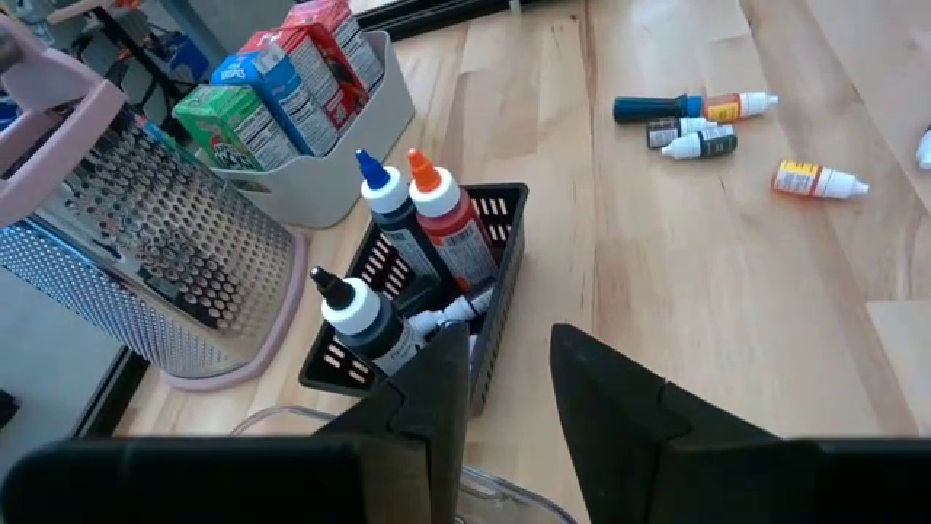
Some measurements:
Operator: Relative to my fingertips, how far to the side is the small white-capped bottle at (806, 179)?
Robot: It's 19.7 centimeters right.
Operator: If the gripper were to line up with the basket at (335, 371), would it shift left or right?
Robot: That's left.
Operator: Distance from the jaw tips to the basket at (335, 371) along the approach axis?
Robot: The basket at (335, 371): 15.8 centimeters.
Operator: find the forward offset of the small white-capped bottle at (806, 179) from the fingertips along the gripper's pointing direction
Robot: That'd be 19.3 centimeters.
